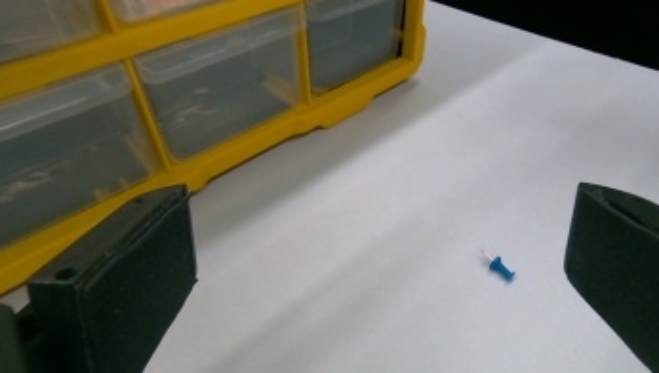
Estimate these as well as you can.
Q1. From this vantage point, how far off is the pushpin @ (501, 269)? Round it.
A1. 0.24 metres

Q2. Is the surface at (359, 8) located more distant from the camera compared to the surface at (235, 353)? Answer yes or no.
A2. yes

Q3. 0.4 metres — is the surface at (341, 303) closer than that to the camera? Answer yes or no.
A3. yes

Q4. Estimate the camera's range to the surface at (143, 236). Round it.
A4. 0.07 metres

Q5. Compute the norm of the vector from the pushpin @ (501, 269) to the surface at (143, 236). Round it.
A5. 0.21 metres

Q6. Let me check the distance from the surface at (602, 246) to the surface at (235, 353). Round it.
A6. 0.18 metres

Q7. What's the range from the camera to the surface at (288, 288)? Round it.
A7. 0.23 metres

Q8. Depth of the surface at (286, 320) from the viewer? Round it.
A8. 0.22 metres

